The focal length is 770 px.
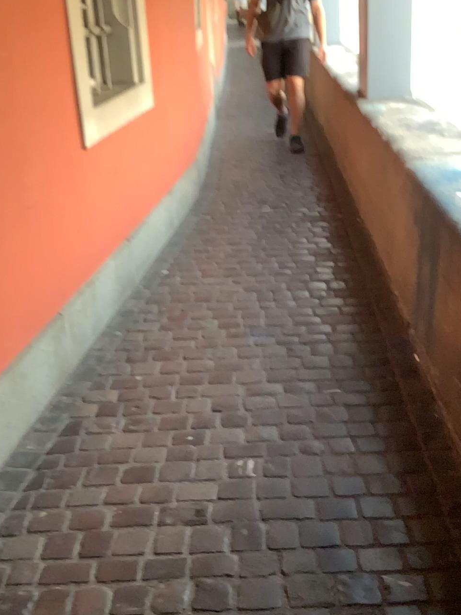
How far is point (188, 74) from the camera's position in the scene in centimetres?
468

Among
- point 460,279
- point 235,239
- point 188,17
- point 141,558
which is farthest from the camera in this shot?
point 188,17

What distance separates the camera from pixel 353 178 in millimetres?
4304

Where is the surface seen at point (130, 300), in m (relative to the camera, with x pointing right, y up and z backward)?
(-0.45, 0.03, -3.47)

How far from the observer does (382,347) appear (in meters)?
2.92

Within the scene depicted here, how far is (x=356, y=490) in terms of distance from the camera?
2147mm

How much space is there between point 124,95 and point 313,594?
245 centimetres

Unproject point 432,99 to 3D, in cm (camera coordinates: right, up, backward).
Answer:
(108, 111, -403)

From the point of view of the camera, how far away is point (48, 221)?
106 inches

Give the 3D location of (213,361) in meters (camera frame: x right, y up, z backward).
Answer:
(-0.06, -0.20, -2.90)

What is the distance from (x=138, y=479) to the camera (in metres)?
2.26

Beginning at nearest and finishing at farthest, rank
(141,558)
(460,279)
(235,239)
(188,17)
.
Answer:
(141,558)
(460,279)
(235,239)
(188,17)

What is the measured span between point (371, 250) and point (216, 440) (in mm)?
1769

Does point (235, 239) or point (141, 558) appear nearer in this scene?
point (141, 558)

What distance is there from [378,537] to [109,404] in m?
1.07

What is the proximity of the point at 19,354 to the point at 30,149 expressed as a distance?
670 millimetres

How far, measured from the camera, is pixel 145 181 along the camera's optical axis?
3857 millimetres

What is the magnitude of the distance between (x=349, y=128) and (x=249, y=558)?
9.99 ft

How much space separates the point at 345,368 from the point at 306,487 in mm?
701

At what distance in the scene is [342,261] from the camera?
3779mm

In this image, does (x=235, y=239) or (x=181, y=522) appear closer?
(x=181, y=522)

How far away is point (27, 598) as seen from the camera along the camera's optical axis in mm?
1865
